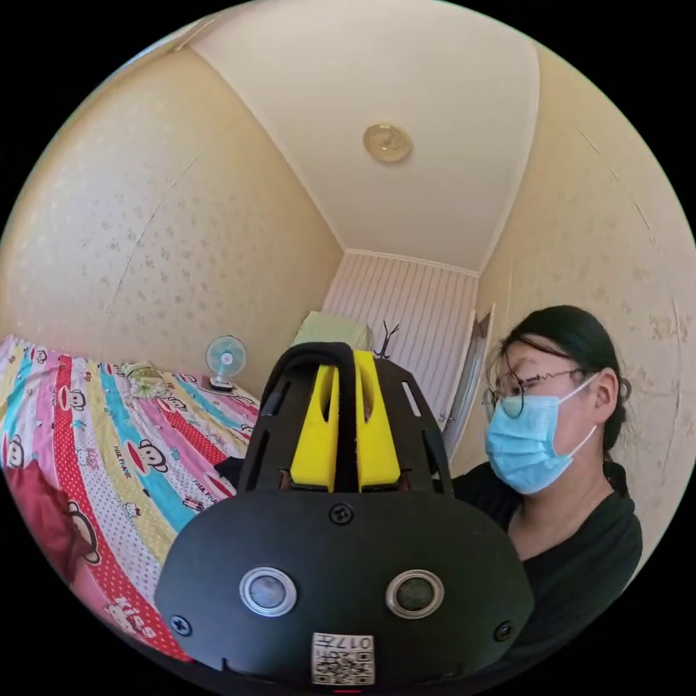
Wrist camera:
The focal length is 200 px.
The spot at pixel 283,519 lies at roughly 44mm from the camera.
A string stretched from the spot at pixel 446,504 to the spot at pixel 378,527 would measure 21mm.
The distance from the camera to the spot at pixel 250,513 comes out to 44mm.
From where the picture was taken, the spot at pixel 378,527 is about 43mm away.
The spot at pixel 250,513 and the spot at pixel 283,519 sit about 10mm from each other.
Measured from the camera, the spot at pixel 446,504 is 47mm away.
